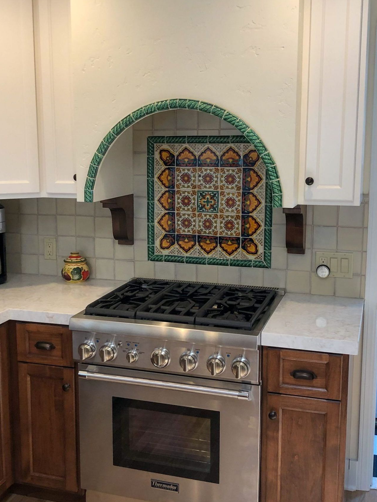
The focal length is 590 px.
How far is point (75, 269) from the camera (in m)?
2.904
